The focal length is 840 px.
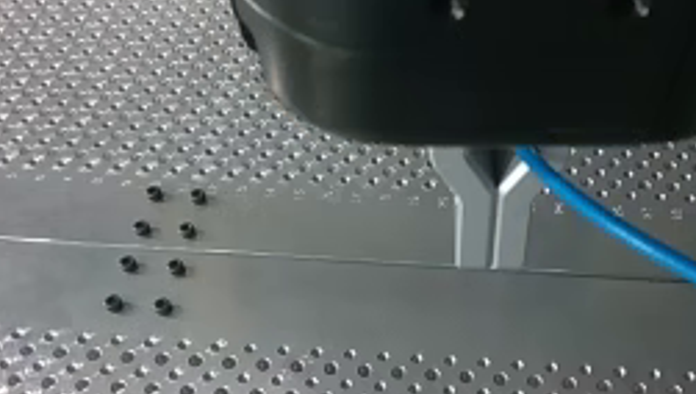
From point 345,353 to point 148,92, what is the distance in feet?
0.916

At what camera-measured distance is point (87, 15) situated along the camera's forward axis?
0.731m

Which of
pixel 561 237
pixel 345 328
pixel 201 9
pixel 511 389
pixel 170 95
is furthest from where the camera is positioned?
pixel 201 9

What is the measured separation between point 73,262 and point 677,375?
38.3cm

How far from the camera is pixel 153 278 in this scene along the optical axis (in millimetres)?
547

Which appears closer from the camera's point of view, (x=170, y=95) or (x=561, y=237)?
(x=561, y=237)

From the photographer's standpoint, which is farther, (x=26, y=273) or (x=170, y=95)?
(x=170, y=95)

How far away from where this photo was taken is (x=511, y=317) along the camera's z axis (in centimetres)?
51.1

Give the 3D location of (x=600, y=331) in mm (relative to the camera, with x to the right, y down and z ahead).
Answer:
(153, 82, 500)

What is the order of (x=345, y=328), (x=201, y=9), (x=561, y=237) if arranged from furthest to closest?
(x=201, y=9) > (x=561, y=237) > (x=345, y=328)

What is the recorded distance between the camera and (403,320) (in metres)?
0.514

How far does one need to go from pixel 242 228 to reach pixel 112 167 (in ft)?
0.368

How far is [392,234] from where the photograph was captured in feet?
1.836

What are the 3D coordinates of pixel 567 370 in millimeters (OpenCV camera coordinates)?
(129, 102, 485)

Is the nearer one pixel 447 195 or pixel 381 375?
pixel 381 375

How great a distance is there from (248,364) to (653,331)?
9.63 inches

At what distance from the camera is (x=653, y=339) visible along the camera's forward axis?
0.494m

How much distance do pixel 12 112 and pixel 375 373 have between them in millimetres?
352

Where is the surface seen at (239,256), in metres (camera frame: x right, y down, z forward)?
(-0.070, 0.039, 0.555)

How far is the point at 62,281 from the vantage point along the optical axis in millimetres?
550

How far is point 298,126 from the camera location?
0.632 meters

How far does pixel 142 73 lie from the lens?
678mm

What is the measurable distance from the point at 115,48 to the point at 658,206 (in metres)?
0.439
